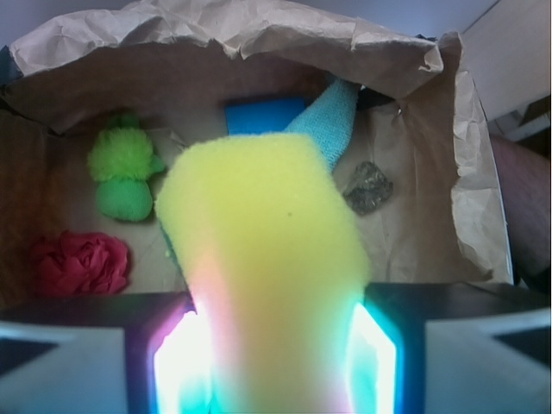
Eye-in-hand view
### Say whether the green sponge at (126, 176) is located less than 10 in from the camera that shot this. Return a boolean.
True

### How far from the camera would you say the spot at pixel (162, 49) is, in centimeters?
Approximately 16.5 cm

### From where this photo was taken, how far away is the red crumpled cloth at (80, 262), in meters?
Approximately 0.183 m

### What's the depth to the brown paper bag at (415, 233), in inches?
Approximately 8.9 in

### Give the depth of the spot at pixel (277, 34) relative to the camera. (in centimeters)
Approximately 14.2 cm

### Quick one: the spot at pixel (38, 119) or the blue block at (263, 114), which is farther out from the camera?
The blue block at (263, 114)

